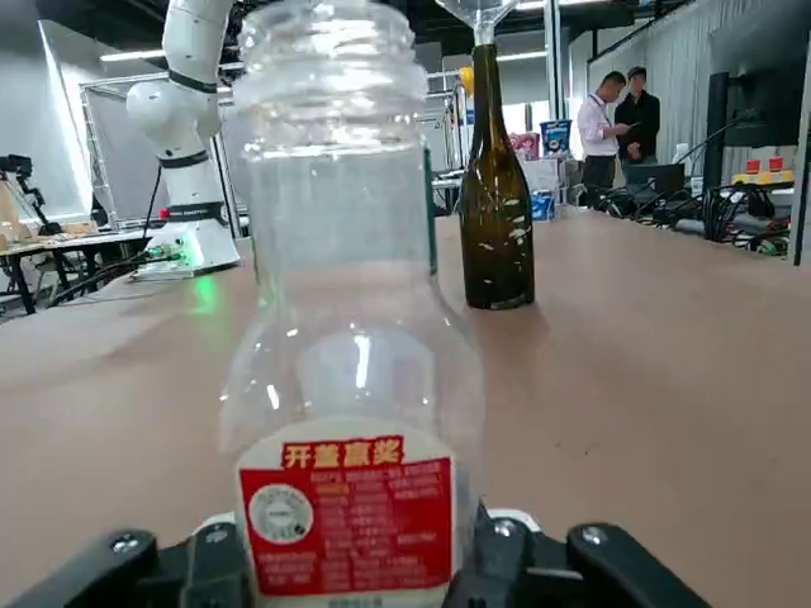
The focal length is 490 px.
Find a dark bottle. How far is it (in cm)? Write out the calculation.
Position in the image: (497, 205)
Edges: (488, 44), (500, 309)
Apparent size = sqrt((500 - 488)**2 + (309 - 44)**2) = 265 px
Real size ~ 29.3 cm
Depth = focal length * real size / apparent size = 490 * 29.3 / 265 = 54.2 cm
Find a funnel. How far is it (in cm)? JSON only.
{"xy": [485, 22], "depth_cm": 53.1}
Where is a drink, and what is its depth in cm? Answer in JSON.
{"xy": [352, 411], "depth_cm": 9.2}
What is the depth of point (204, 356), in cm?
53.0
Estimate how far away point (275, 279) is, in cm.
9.8
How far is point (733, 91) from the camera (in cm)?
119.4
